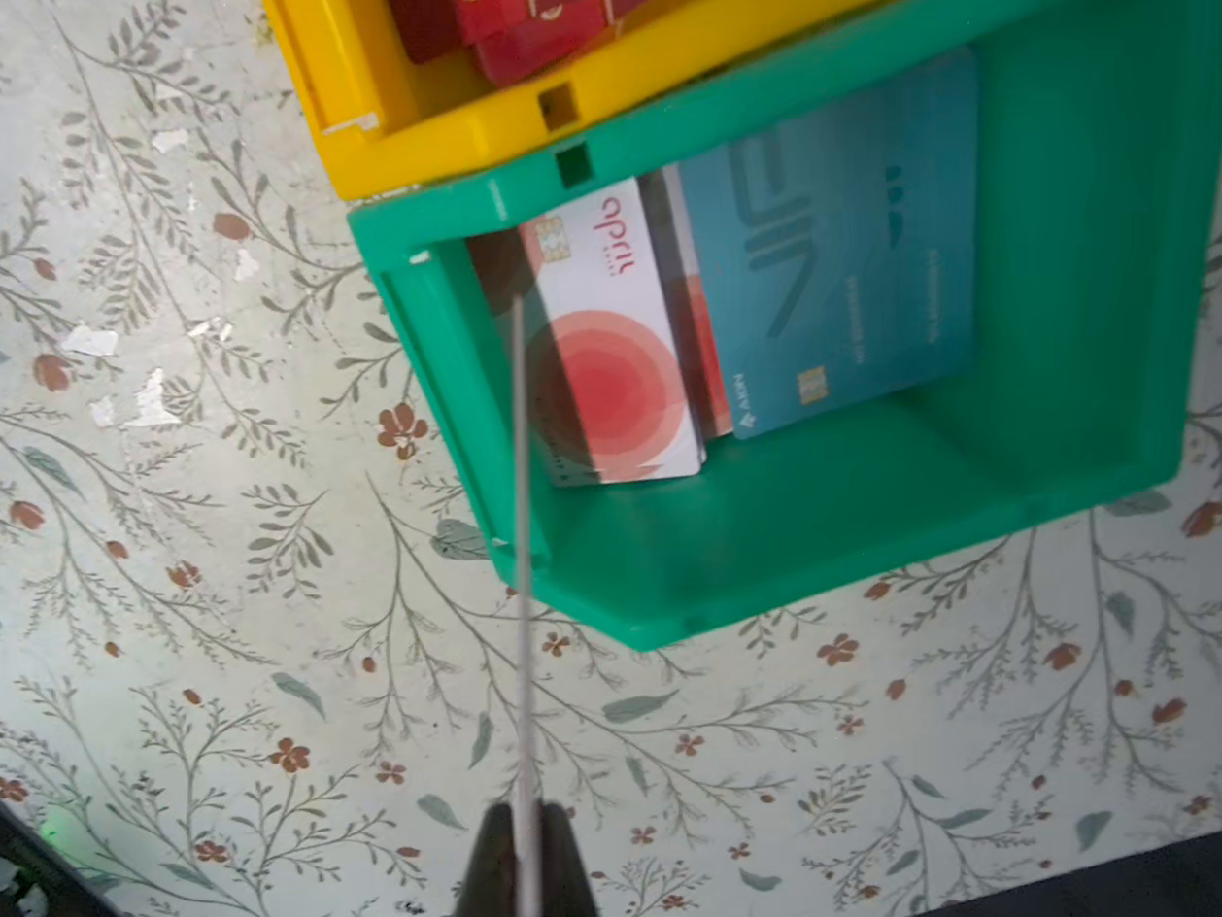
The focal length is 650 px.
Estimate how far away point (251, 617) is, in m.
0.265
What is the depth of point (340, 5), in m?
0.140
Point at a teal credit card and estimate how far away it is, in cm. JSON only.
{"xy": [831, 207], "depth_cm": 18.1}
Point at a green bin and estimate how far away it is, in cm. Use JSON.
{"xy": [1097, 20], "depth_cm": 13.3}
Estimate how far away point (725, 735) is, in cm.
30.6
